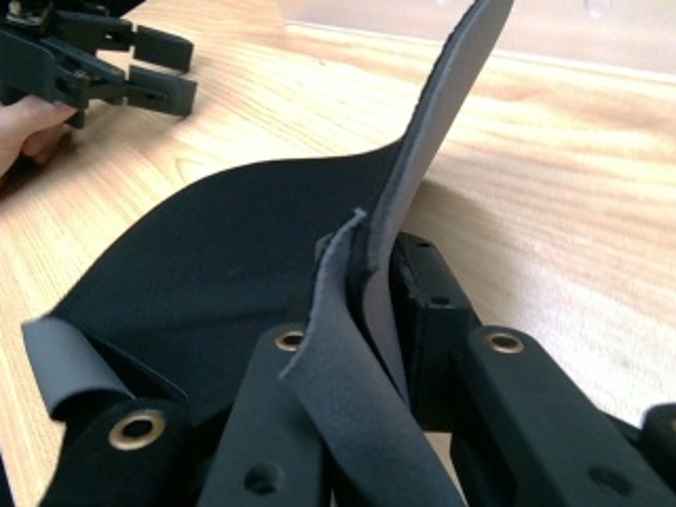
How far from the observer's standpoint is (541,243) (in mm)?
162

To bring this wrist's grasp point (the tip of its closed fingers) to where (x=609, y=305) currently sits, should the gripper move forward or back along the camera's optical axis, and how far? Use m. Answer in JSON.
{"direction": "forward", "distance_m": 0.029}

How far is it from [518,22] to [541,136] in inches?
2.57

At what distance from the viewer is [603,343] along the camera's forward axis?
0.443 ft

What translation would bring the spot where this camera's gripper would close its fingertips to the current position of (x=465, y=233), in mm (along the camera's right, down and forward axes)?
(41, -14, 63)

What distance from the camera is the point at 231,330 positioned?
0.18 metres

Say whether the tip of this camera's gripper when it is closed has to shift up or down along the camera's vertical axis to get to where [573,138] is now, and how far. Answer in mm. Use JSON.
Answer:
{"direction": "up", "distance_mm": 54}

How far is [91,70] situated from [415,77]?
184mm

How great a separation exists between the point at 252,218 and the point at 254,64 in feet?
0.54

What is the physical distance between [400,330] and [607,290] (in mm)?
94

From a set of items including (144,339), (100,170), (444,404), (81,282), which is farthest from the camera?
(100,170)

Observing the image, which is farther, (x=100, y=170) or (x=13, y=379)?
(x=100, y=170)

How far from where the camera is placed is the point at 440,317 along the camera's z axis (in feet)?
0.25

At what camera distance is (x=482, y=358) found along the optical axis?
2.79 inches

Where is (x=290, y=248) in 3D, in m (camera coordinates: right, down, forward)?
(-0.020, -0.002, 0.198)

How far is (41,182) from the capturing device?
31.8cm

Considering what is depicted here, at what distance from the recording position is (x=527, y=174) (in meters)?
0.18

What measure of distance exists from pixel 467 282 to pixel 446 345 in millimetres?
88

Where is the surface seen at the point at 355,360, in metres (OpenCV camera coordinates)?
(0.003, 0.015, 0.064)

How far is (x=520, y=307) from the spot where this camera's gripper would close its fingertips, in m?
0.07

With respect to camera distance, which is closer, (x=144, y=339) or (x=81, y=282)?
(x=144, y=339)

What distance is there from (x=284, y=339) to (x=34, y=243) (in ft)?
0.84

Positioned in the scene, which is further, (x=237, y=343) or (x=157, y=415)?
(x=237, y=343)

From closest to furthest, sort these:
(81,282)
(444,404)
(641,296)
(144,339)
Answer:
1. (444,404)
2. (641,296)
3. (144,339)
4. (81,282)

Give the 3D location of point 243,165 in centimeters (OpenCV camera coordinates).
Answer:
(-4.9, -4.5, 23.7)

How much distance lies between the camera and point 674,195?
157mm

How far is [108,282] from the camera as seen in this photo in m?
0.21
